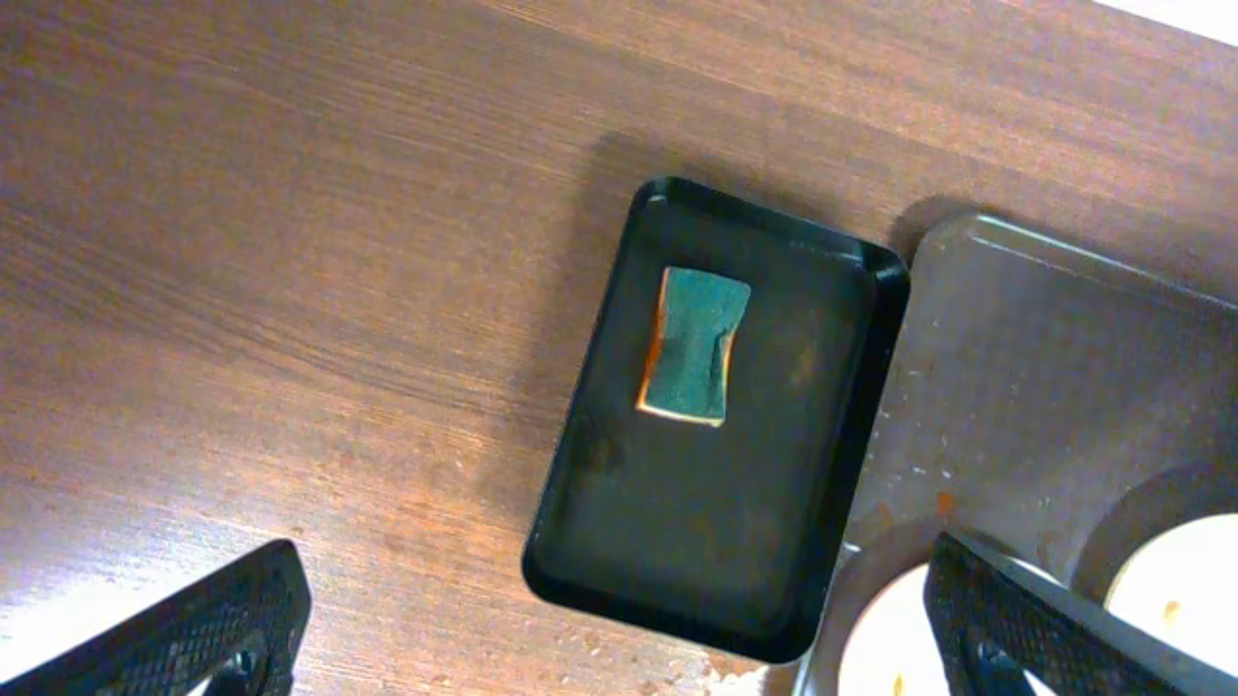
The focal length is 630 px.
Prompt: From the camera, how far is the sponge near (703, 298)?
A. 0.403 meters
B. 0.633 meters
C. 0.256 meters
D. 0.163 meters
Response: A

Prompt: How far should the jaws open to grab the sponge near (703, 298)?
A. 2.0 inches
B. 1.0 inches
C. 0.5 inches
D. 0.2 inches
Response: A

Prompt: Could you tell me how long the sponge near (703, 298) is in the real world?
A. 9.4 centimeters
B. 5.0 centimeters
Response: A

